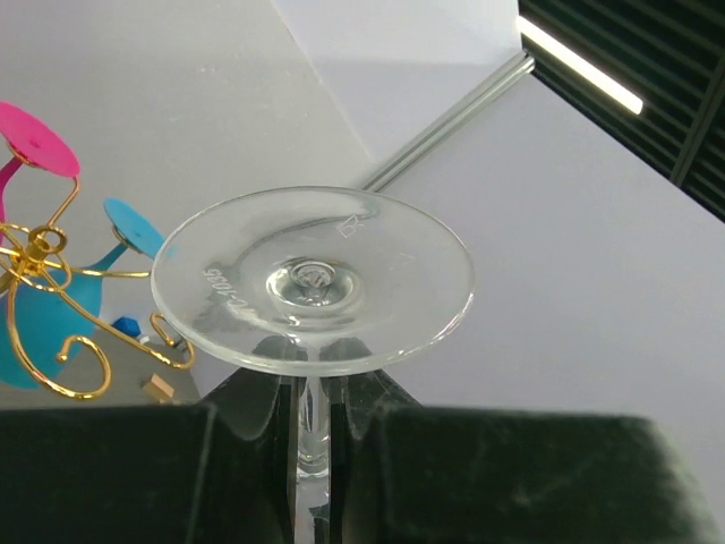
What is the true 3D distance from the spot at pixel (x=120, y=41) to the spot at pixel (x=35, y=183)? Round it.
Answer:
22 cm
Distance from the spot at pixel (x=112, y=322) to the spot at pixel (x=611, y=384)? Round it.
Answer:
88 cm
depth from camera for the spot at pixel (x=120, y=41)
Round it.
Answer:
55 cm
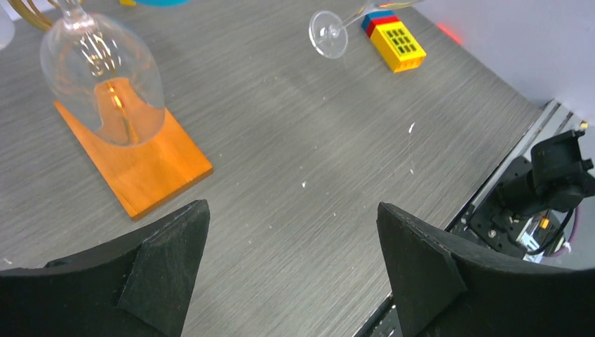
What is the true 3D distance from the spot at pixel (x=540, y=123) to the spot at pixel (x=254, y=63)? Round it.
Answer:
58 cm
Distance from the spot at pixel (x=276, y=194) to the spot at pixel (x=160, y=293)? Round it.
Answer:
34 cm
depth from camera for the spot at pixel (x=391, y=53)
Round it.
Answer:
59 cm
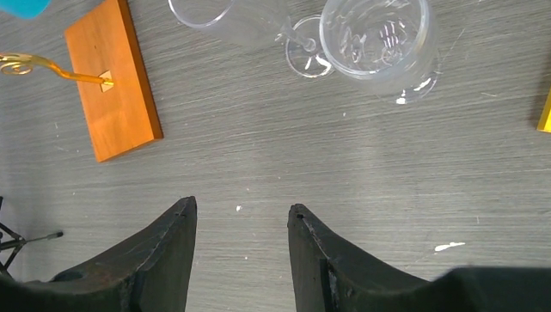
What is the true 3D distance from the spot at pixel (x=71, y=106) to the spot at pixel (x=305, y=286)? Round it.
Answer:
60 cm
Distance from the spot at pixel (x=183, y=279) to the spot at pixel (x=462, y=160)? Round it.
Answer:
32 cm
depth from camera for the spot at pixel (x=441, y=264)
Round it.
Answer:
37 cm
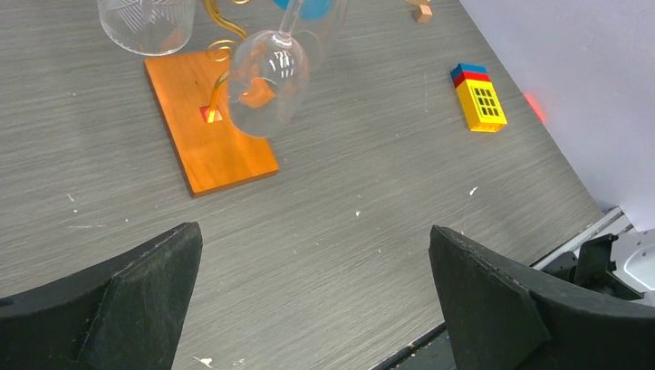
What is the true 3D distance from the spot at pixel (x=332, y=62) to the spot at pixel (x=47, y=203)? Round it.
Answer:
47 cm
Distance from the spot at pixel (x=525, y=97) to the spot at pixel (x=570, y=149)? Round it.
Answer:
15 cm
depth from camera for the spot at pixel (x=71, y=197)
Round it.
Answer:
45 cm
